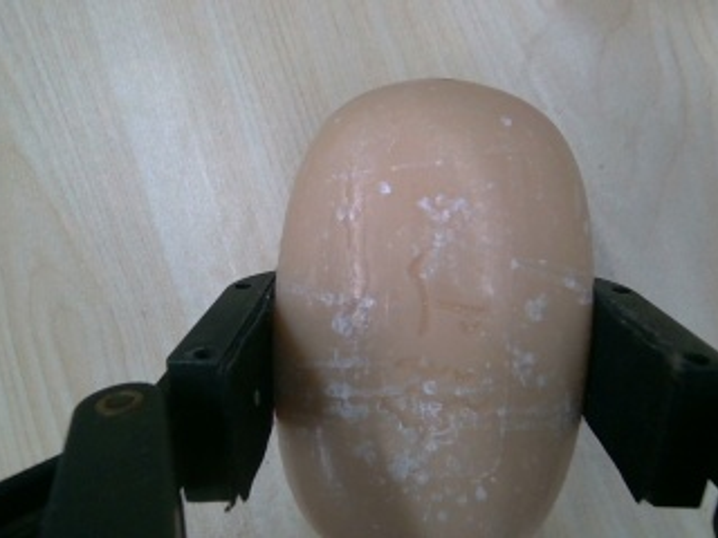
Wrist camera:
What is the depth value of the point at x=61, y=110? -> 147 mm or so.
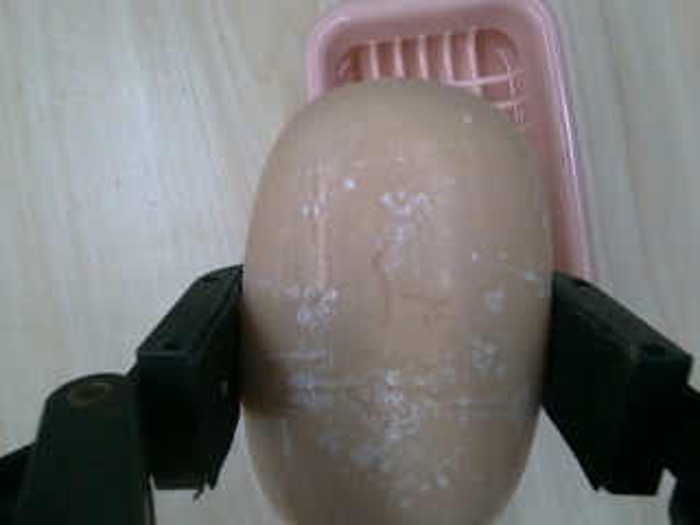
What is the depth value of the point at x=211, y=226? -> 187 mm or so.
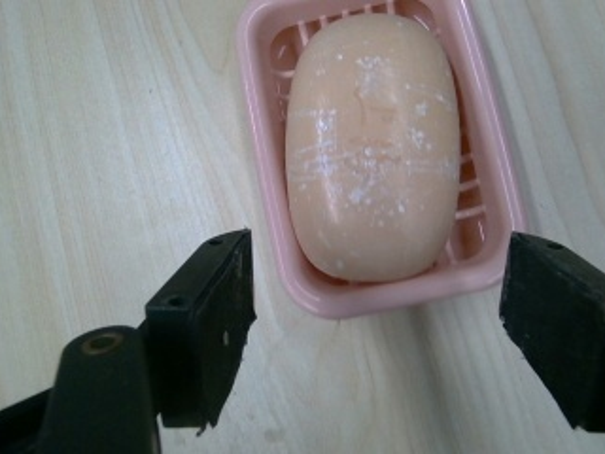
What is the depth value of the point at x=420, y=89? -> 125 mm or so.
